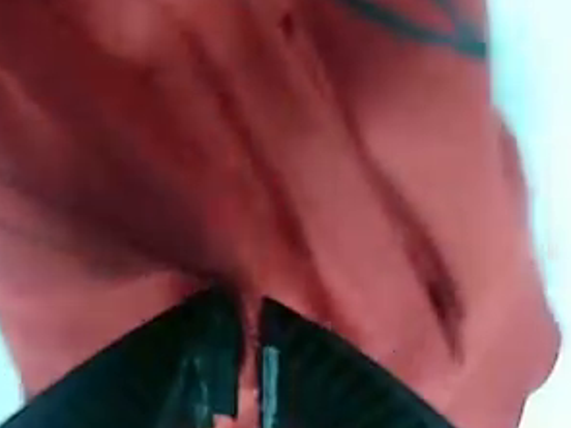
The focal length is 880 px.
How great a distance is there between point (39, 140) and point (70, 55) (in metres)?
0.015

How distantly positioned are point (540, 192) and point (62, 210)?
0.328ft

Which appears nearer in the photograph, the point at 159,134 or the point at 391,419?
the point at 391,419

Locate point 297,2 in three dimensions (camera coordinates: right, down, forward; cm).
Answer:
(0.2, -3.5, 14.7)

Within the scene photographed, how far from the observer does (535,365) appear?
0.622ft

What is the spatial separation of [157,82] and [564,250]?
3.94 inches

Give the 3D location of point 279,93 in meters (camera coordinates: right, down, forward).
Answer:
(-0.001, -0.021, 0.151)

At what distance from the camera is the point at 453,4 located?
0.149 m

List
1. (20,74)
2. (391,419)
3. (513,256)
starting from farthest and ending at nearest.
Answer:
(513,256), (20,74), (391,419)

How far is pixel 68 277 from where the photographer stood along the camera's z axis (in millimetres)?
156

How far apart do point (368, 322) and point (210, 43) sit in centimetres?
6.1

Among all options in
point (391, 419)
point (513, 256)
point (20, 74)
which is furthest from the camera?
point (513, 256)

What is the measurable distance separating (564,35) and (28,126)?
10.4cm

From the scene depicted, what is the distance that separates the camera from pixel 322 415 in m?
0.110

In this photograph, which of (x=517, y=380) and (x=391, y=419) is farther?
(x=517, y=380)

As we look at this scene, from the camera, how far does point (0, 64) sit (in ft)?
0.454

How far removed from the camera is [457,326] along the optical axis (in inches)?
6.78

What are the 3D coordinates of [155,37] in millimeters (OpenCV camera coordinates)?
(-22, -29, 145)

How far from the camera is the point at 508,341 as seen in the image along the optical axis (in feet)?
0.593

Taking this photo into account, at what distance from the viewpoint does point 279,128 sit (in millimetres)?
153

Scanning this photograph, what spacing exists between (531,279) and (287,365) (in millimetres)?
74

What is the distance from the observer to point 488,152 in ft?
0.525
